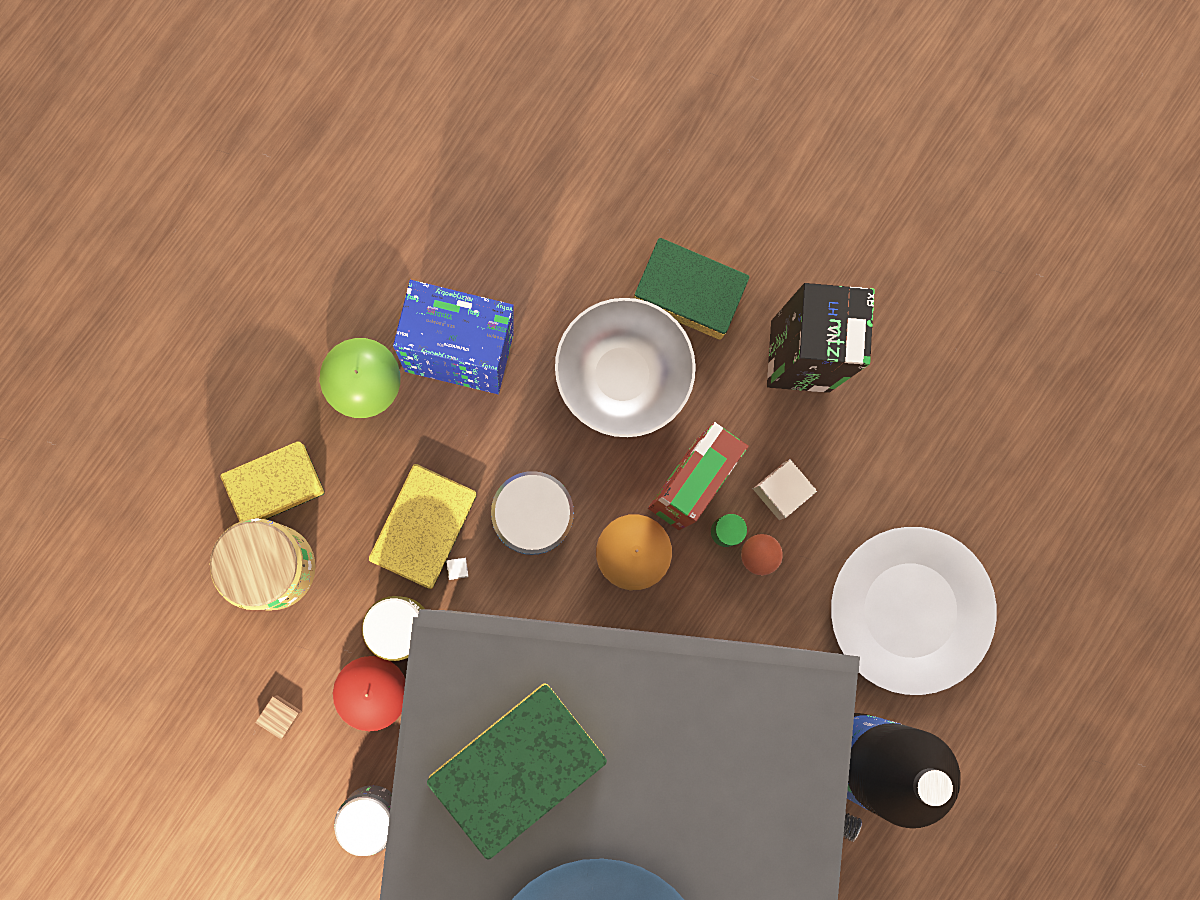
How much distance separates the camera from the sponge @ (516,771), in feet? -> 3.6ft.
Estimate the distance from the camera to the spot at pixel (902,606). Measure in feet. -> 5.5ft.
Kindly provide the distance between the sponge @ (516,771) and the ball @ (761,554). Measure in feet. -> 1.9ft.
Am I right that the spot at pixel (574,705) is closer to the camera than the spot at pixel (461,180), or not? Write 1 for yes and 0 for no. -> 1
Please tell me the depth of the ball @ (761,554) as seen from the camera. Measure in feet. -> 5.4ft.
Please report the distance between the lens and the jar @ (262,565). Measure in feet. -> 5.0ft.
